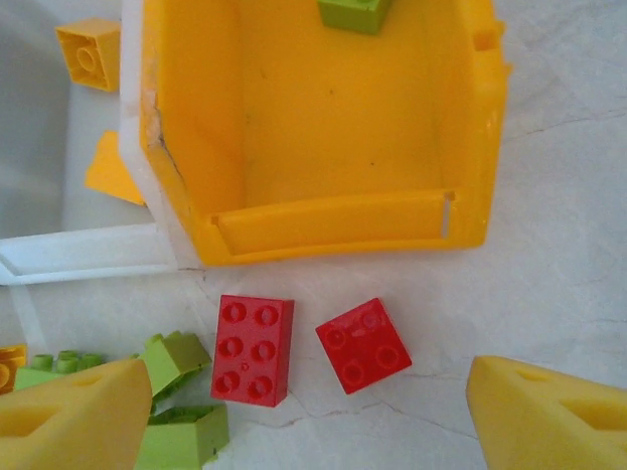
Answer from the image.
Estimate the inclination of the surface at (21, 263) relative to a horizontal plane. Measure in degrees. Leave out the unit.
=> 39
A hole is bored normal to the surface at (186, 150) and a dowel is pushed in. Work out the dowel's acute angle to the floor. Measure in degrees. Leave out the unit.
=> 1
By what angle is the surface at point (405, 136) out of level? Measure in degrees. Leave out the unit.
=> 1
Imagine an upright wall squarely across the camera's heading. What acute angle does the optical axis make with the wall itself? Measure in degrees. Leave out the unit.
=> 15
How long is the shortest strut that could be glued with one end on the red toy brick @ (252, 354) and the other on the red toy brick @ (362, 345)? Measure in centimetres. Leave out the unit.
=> 1.6
